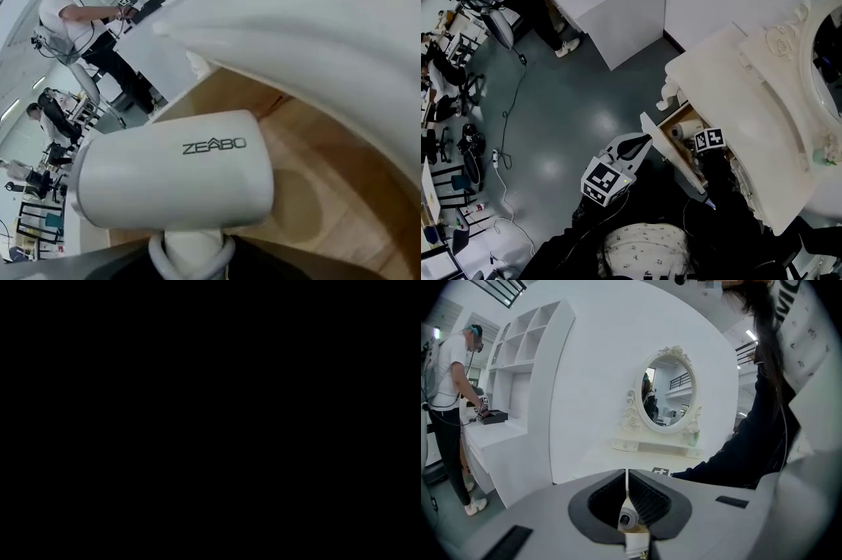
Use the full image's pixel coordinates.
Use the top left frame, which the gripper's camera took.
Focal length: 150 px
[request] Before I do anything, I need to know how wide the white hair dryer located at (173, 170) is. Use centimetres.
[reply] Approximately 6.4 centimetres.
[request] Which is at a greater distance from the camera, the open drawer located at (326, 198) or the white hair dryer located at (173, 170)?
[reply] The open drawer sits farther back.
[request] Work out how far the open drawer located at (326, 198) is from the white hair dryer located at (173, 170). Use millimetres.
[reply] About 136 millimetres apart.
